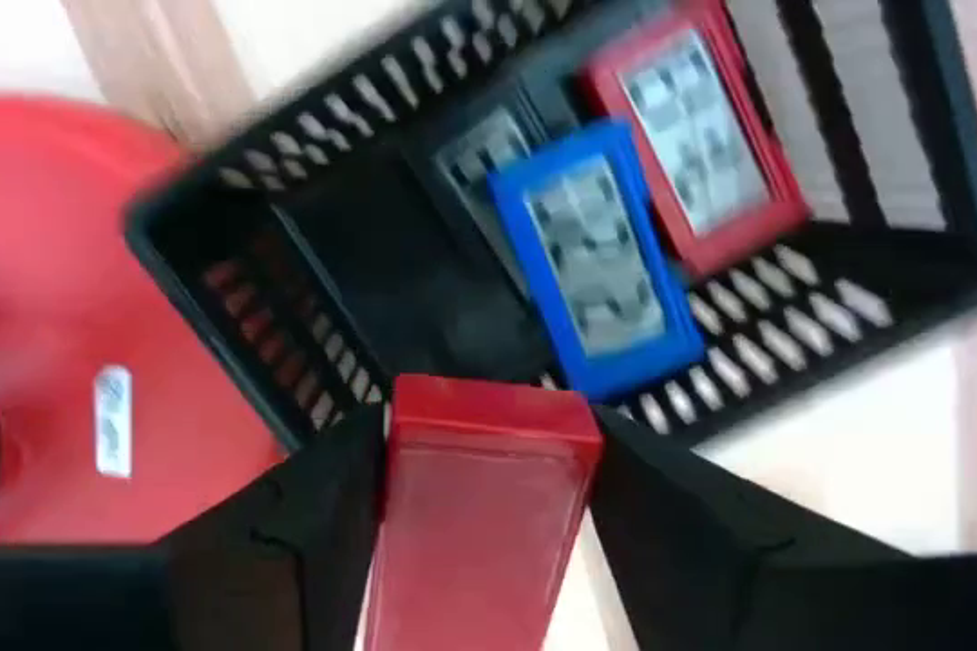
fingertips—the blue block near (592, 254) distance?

60 mm

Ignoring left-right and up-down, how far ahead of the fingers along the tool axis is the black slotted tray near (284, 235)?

69 mm

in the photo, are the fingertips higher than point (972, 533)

Yes

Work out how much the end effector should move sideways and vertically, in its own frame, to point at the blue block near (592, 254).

Right 30 mm; up 22 mm

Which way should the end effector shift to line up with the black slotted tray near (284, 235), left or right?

Left

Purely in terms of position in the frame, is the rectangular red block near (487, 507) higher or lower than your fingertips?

Lower

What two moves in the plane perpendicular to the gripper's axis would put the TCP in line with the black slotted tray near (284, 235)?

Left 51 mm; up 22 mm

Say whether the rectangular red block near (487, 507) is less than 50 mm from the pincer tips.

Yes

